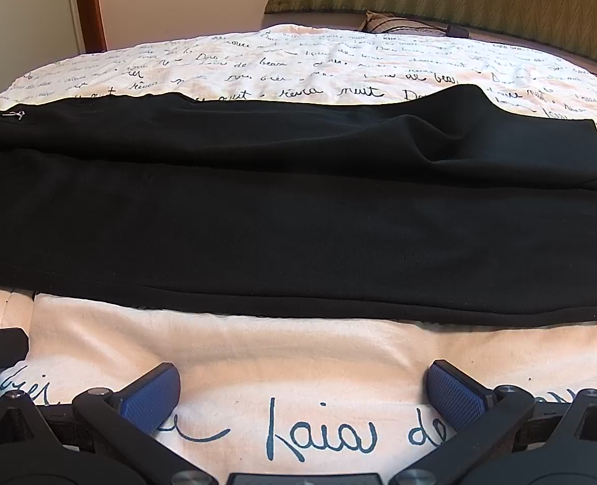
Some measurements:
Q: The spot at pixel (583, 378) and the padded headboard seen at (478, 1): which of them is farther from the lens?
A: It would be the padded headboard seen at (478, 1).
